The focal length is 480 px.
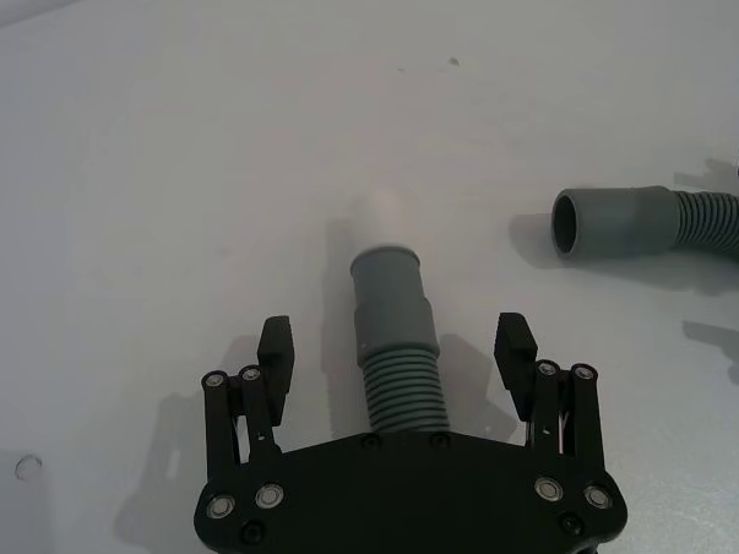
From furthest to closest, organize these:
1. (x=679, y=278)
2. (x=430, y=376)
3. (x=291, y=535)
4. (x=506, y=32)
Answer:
(x=506, y=32)
(x=679, y=278)
(x=430, y=376)
(x=291, y=535)

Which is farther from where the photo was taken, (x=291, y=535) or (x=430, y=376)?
(x=430, y=376)

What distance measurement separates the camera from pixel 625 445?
0.161 m

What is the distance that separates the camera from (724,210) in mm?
187

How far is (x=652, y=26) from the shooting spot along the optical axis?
0.306 m

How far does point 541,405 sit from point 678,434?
75 millimetres

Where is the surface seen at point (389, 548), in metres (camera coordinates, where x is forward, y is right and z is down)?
(0.084, 0.003, 0.048)

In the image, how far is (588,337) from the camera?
18.1cm

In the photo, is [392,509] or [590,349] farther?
[590,349]

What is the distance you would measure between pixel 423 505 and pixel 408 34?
0.245m

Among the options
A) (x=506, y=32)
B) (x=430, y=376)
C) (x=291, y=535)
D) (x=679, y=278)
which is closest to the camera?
(x=291, y=535)

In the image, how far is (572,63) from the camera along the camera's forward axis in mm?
270

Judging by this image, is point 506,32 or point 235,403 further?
point 506,32

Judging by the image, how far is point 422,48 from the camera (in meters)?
0.257

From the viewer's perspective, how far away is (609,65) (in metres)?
0.275

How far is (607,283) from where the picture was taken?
194 mm

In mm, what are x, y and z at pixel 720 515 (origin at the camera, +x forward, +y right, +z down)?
(154, 114, 78)

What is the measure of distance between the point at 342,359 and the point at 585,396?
0.276ft

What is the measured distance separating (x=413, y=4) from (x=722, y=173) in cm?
18.9

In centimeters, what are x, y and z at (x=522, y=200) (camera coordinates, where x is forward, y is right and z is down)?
(21.1, 6.7, -3.4)

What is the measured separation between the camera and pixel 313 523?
9.0cm

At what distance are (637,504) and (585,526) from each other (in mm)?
82

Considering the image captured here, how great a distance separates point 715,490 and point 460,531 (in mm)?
125
